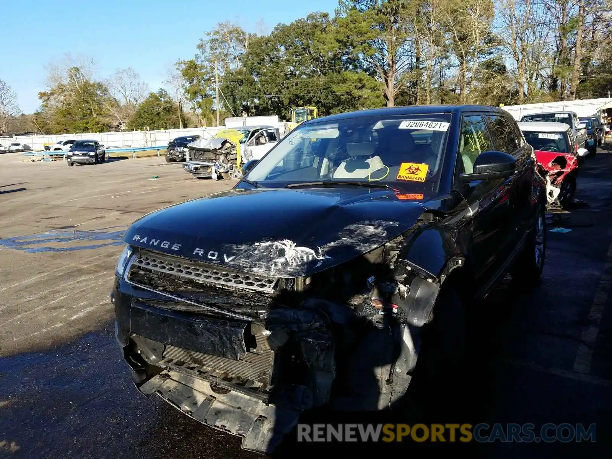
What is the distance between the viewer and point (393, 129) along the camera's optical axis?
12.4 feet

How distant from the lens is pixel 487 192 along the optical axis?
3654 mm

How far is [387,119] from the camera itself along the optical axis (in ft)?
12.8

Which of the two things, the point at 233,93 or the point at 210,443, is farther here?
the point at 233,93

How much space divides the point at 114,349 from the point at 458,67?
53.6 m

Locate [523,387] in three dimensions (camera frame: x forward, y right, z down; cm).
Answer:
(337, 153, 111)

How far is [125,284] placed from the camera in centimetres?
270

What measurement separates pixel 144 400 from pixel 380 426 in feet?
6.00

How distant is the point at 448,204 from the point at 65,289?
194 inches

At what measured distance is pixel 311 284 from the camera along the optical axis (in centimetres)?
234

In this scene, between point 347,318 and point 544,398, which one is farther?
point 544,398

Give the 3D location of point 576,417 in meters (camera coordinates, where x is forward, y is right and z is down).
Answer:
(3.00, 1.69, 1.18)

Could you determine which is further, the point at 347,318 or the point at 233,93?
the point at 233,93

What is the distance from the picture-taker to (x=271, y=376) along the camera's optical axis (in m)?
2.21

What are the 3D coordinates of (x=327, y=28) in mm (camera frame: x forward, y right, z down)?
(58125, 2672, -24374)

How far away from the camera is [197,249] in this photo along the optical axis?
240cm

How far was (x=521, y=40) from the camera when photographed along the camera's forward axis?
4606cm

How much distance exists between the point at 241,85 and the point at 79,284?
197ft

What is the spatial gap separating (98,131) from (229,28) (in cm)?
2620

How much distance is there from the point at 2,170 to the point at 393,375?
37882mm

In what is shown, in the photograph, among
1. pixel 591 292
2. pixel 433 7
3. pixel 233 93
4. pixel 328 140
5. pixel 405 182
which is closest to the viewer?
pixel 405 182

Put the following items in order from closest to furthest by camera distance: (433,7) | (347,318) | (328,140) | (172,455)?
1. (347,318)
2. (172,455)
3. (328,140)
4. (433,7)

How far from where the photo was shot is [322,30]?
59688mm
